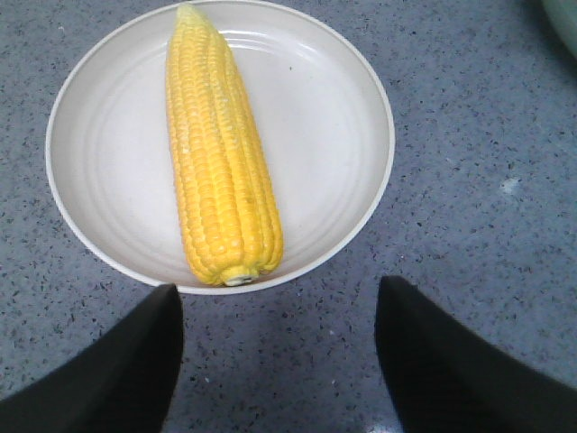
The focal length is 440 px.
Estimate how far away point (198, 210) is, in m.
0.206
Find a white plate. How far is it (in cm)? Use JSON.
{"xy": [321, 107], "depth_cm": 28.4}
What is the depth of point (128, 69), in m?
0.286
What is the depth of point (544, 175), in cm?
27.3
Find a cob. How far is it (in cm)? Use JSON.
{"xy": [231, 232], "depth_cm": 20.0}
